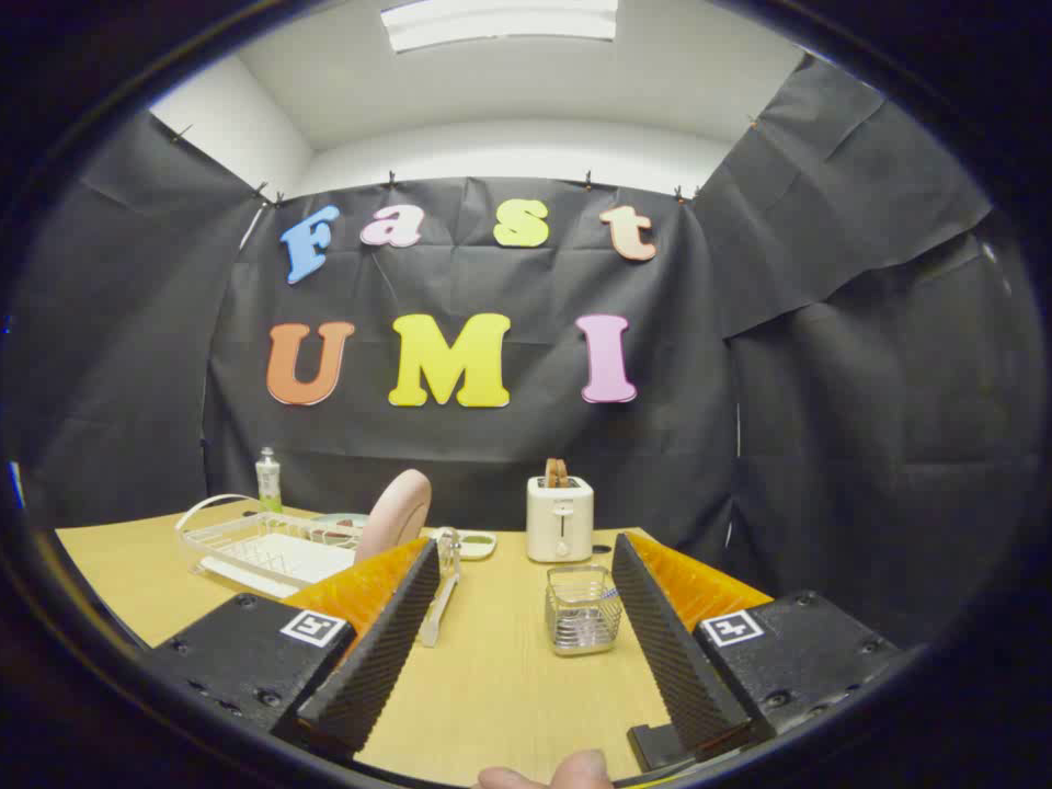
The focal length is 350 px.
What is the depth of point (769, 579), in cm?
66.6
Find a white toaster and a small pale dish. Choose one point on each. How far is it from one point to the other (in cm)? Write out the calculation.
White toaster: at (561, 519), depth ~ 58.4 cm
Small pale dish: at (477, 542), depth ~ 66.5 cm
Difference across the image ~ 18.8 cm
Depth difference = 66.5 - 58.4 = 8.1 cm
Distance = sqrt(difference across the image**2 + depth difference**2) = sqrt(18.8**2 + 8.1**2) = 20.5 cm
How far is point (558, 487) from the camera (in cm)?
67.3
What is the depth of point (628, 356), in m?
1.003
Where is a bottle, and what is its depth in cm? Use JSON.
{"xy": [269, 480], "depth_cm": 61.0}
